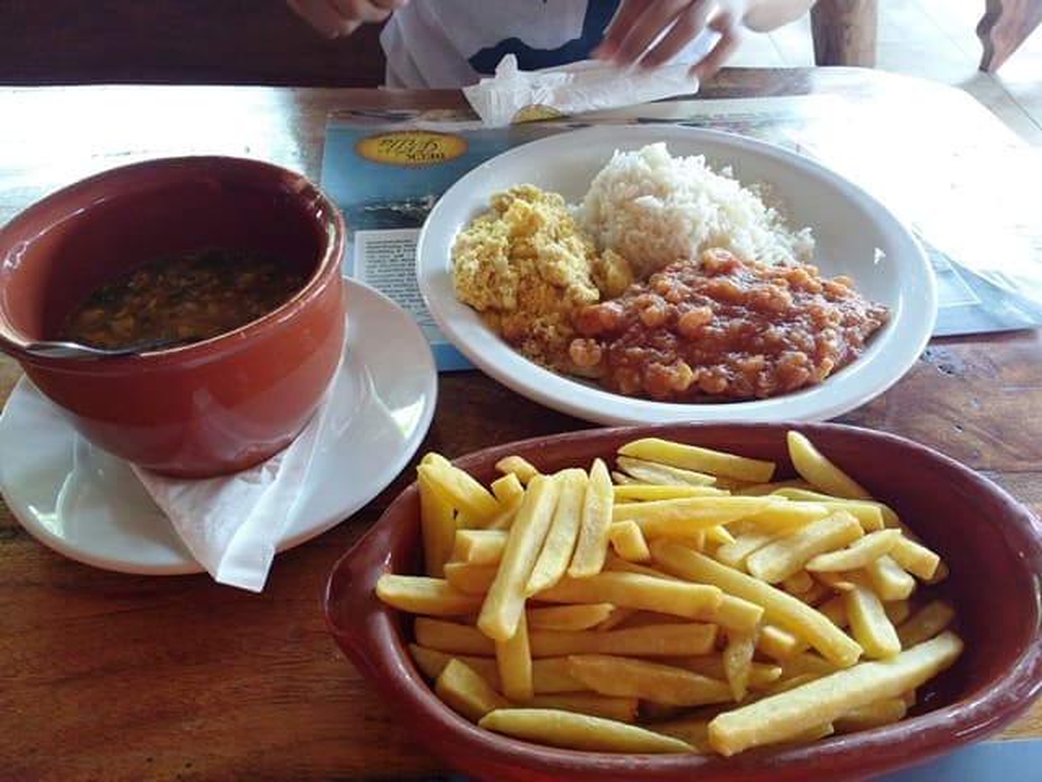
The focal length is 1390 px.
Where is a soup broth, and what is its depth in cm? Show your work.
Location: (184, 298)
Endpoints: (64, 328), (302, 276)
Size in pixels = sqrt((302 - 64)^2 + (328 - 276)^2) = 244 px
Actual size ≈ 10.2 cm
Distance from the camera = focal length * actual size / size in pixels = 1390 * 10.2 / 244 = 58.1 cm
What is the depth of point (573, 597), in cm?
48.5
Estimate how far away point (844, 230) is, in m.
0.731
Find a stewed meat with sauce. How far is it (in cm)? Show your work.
Location: (725, 331)
Endpoints: (569, 347), (884, 315)
Size in pixels = sqrt((884 - 569)^2 + (347 - 315)^2) = 317 px
Actual size ≈ 14.7 cm
Distance from the camera = focal length * actual size / size in pixels = 1390 * 14.7 / 317 = 64.5 cm
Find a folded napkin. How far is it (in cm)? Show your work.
Location: (572, 90)
Endpoints: (468, 98), (697, 80)
Size in pixels = sqrt((697 - 468)^2 + (98 - 80)^2) = 230 px
Actual size ≈ 13.9 cm
Distance from the camera = focal length * actual size / size in pixels = 1390 * 13.9 / 230 = 84.0 cm
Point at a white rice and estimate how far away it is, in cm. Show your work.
Location: (682, 212)
Endpoints: (585, 196), (813, 237)
Size in pixels = sqrt((813 - 585)^2 + (237 - 196)^2) = 232 px
Actual size ≈ 12.0 cm
Distance from the camera = focal length * actual size / size in pixels = 1390 * 12.0 / 232 = 71.9 cm
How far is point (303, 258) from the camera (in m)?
0.585
